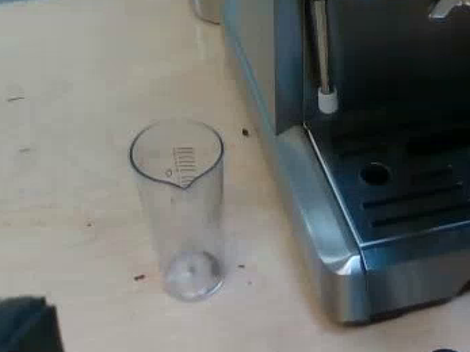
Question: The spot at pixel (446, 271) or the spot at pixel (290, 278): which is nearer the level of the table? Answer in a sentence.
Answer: The spot at pixel (290, 278) is lower.

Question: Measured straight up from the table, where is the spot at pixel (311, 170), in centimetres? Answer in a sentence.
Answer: It's 5.2 centimetres up.

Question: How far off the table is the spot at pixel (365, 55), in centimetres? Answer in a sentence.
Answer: Its height is 10.8 centimetres.

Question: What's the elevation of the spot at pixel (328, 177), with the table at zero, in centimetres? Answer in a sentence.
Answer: Its height is 5.5 centimetres.

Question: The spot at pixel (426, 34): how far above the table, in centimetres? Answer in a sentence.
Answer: Its height is 11.4 centimetres.

